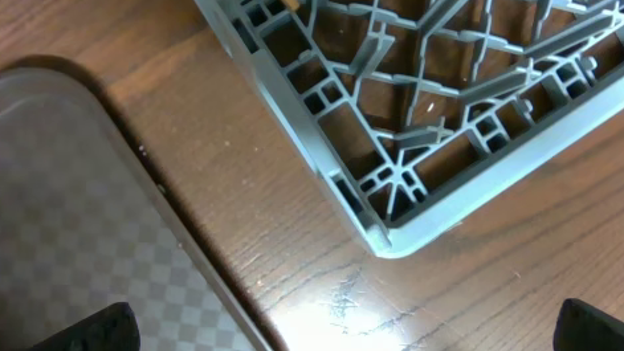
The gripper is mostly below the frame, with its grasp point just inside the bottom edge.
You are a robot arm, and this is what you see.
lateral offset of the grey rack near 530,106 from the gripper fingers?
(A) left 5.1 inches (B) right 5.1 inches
B

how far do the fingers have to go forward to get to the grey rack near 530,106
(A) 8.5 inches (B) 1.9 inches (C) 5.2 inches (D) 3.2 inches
A

